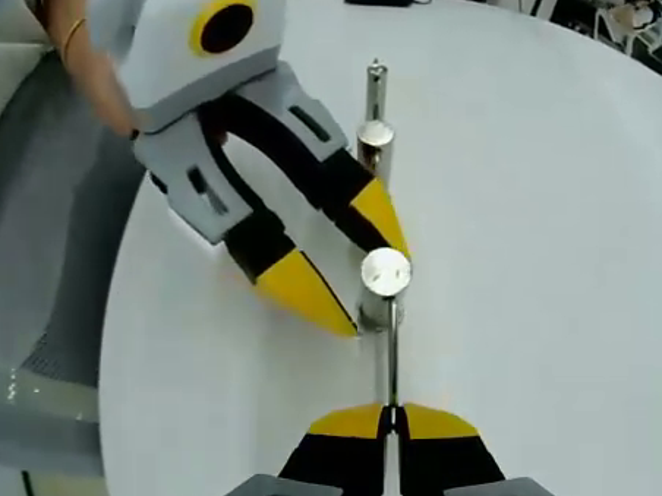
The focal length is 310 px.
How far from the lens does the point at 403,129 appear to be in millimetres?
235

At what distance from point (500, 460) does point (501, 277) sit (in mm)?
113

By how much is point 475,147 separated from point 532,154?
55mm

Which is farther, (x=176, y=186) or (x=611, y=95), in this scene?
(x=611, y=95)

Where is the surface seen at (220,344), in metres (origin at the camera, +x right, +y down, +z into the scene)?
(-0.068, 0.056, 0.172)

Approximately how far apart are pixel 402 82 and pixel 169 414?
1.082ft

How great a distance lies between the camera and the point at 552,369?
0.142 metres

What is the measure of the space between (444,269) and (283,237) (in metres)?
0.105

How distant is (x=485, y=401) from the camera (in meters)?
0.141

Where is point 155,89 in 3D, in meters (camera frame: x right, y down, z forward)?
(-0.067, -0.058, 0.091)

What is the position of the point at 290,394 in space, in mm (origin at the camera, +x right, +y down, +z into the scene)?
(-24, 79, 155)

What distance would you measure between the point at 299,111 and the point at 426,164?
0.115m

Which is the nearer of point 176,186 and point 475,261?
point 176,186

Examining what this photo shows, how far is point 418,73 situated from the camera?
0.897 feet

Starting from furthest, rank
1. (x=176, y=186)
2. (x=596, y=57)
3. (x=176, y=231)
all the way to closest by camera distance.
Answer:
(x=596, y=57)
(x=176, y=231)
(x=176, y=186)

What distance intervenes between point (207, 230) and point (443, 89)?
0.255m

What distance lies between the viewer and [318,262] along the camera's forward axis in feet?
0.618

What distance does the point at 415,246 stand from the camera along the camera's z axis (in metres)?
0.187

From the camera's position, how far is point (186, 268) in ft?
0.644

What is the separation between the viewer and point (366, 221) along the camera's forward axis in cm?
13.5

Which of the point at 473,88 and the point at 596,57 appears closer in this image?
the point at 473,88

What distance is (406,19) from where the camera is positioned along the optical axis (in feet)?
1.140

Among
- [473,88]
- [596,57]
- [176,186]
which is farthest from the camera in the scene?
[596,57]
